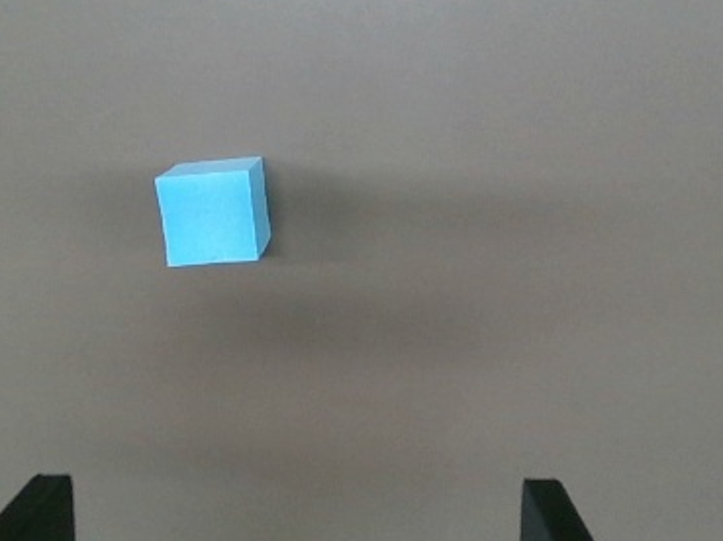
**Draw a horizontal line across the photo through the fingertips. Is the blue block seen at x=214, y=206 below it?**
No.

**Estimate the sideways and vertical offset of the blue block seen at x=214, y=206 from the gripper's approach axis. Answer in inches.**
It's 3.0 in to the left and 1.3 in up in the gripper's frame.

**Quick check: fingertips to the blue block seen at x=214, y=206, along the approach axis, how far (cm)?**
Around 32.2 cm to go.

